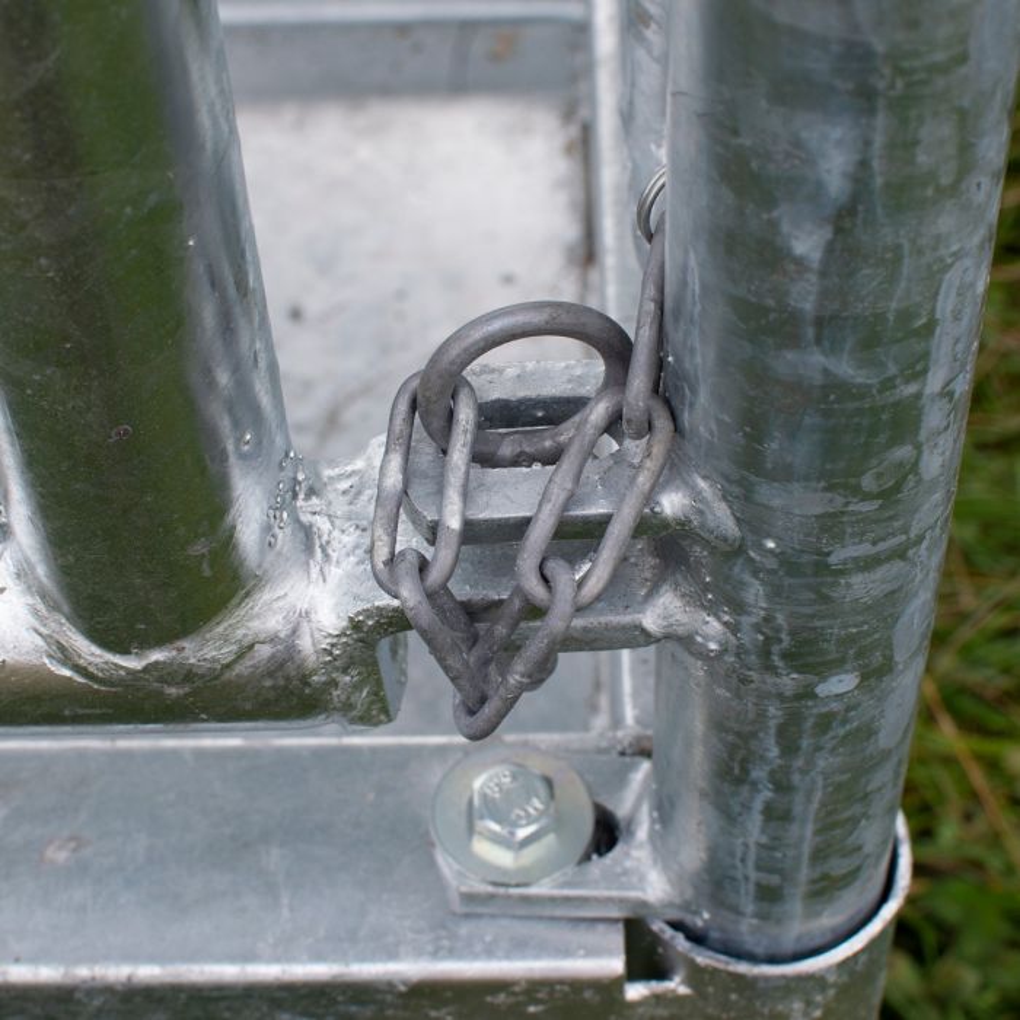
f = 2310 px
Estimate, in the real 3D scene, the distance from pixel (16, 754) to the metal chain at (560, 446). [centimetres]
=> around 20.7 centimetres
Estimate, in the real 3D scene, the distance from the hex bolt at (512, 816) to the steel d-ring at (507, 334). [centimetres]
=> around 15.5 centimetres
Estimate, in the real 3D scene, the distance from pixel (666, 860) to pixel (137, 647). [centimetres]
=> around 14.1 centimetres
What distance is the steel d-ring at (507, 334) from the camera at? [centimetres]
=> around 43.3 centimetres
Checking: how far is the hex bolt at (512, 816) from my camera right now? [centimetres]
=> around 54.7 centimetres
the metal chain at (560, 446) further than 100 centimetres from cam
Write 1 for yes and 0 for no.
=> 0
